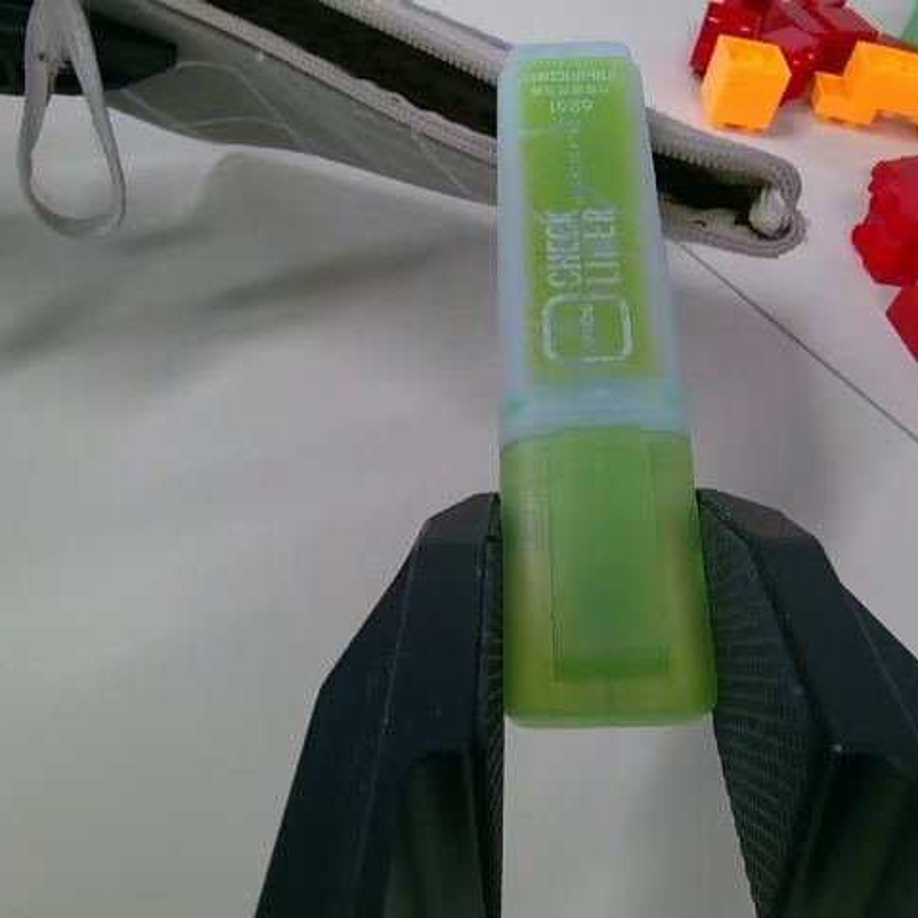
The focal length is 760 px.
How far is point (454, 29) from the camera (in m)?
0.152
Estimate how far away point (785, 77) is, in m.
0.355
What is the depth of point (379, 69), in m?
0.166
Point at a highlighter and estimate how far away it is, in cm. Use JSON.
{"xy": [591, 366], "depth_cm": 9.7}
